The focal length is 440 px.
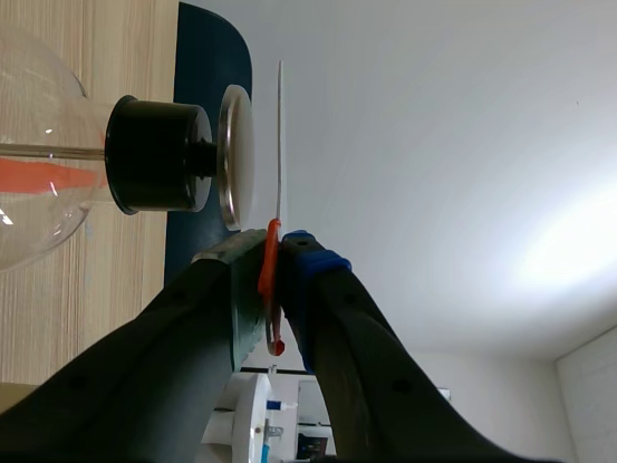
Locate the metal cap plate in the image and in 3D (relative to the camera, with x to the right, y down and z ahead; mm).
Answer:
(235, 158), at (-25, -25, 154)

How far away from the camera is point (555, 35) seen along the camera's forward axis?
949mm

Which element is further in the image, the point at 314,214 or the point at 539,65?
the point at 314,214

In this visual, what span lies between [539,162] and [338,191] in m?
0.606

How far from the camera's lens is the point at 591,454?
2103 mm

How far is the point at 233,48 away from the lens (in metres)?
0.606

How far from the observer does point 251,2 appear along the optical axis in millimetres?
953

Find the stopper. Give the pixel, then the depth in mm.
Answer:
[155, 153], 136 mm

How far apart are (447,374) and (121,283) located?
7.848 feet

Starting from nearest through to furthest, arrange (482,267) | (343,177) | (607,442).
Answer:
(343,177), (482,267), (607,442)

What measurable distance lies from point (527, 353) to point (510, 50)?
1948 millimetres

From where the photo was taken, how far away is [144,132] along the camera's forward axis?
136 mm

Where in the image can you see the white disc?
[280,136]

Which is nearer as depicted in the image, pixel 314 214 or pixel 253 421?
pixel 314 214

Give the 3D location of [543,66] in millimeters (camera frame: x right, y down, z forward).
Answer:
(556, -390, 1009)

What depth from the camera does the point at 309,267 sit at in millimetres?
102

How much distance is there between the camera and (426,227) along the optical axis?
154.3 cm

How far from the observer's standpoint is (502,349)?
2.386 meters

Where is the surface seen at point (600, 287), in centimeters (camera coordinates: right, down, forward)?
(121.6, 23.3, 176.8)

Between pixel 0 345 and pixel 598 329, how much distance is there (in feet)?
8.072
